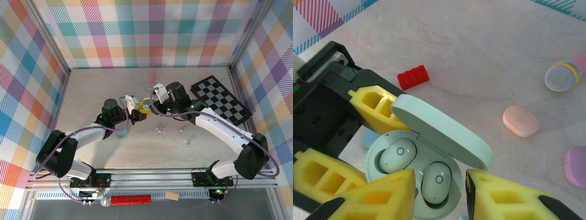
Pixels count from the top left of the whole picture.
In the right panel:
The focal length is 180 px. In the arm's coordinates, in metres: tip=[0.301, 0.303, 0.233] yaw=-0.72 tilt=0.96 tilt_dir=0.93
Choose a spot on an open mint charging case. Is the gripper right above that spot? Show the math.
Open mint charging case: pixel (372, 162)
Where the gripper would land: (441, 179)
Gap right in the picture ≈ -0.038 m
Gap up in the picture ≈ 0.009 m
Picture right, in the arm's axes = (cos(yaw), sin(yaw)) = (cos(-0.72), sin(-0.72)) = (0.752, -0.659)
Picture up, in the arm's axes = (-sin(yaw), cos(yaw)) = (0.659, 0.752)
Move = gap right * picture right + gap up * picture up = -0.038 * (0.752, -0.659) + 0.009 * (0.659, 0.752) = (-0.023, 0.032) m
New position = tip + move = (0.301, 0.303) + (-0.023, 0.032) = (0.278, 0.335) m
Length of the move = sqrt((-0.023)^2 + 0.032^2) = 0.039 m
Lined up (within 0.02 m)? 0.039 >= 0.02, so no
